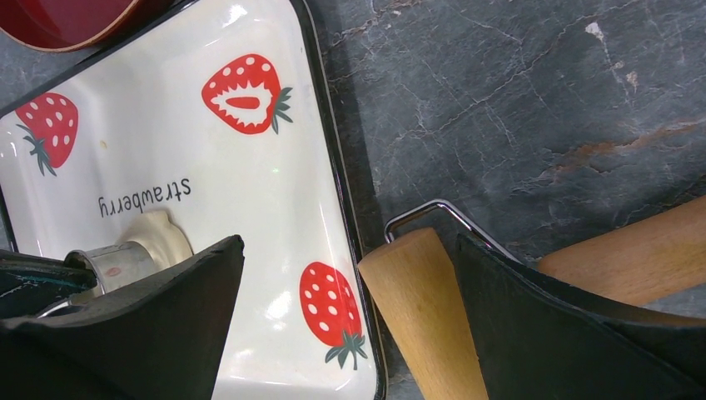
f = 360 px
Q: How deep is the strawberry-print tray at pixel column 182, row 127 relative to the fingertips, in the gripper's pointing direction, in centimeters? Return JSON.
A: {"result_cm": 10.9}
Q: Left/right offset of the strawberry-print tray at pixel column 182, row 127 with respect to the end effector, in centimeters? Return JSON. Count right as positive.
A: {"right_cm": -11.2}
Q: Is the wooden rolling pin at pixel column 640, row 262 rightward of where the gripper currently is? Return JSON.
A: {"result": true}
